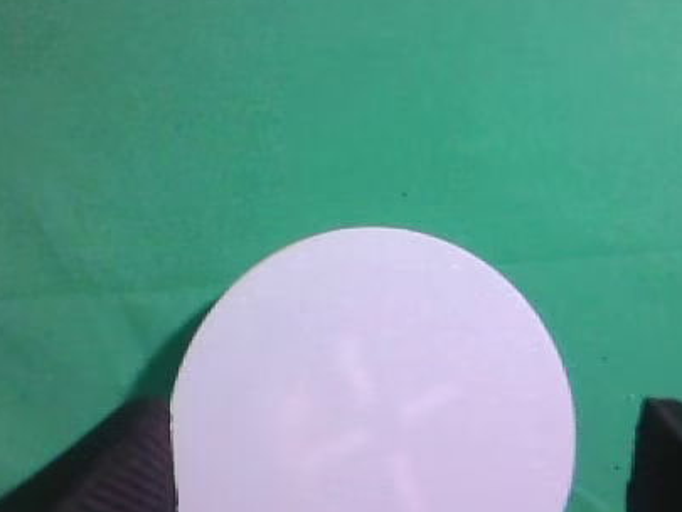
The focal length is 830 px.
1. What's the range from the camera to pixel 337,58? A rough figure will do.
0.28 m
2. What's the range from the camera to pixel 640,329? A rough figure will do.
0.25 m
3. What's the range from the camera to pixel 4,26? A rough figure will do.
0.29 m
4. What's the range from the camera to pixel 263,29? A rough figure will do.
0.29 m
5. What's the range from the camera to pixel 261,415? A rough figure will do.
0.24 m
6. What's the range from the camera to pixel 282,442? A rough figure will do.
0.24 m
